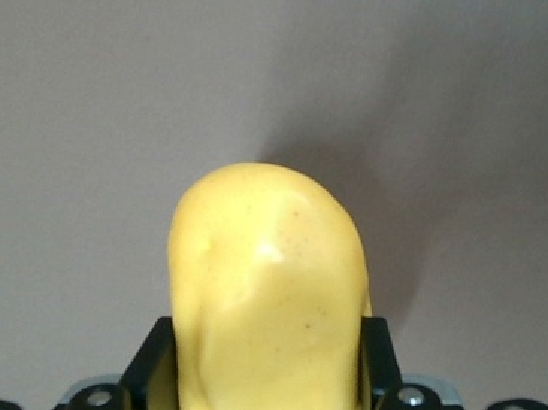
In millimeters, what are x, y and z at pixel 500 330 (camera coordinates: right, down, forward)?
(82, 45, 209)

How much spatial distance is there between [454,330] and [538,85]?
94 mm

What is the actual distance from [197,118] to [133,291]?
7.4cm

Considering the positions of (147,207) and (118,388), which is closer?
(118,388)

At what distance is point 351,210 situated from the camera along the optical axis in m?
0.218

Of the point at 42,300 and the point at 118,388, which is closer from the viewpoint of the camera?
the point at 118,388

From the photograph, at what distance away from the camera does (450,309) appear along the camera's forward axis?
21.3 centimetres

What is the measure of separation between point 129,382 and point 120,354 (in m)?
0.119

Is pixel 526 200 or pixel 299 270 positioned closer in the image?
pixel 299 270

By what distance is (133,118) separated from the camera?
236 mm

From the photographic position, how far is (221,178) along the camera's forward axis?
6.63 inches

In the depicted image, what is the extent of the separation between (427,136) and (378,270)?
5.3 cm

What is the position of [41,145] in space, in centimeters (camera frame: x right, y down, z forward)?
(-9.7, -2.5, 24.7)

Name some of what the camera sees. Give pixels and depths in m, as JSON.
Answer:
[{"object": "potato", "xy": [271, 327], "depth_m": 0.159}]

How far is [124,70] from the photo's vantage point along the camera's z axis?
23.6 centimetres

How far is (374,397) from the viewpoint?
12.7cm

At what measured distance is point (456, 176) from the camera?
8.25 inches

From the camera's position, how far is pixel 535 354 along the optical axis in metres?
0.207
